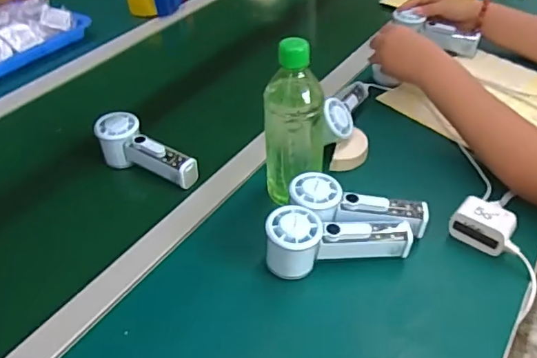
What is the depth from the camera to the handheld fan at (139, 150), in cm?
68.6
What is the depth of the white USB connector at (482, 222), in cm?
56.5
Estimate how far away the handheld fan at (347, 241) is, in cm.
54.5
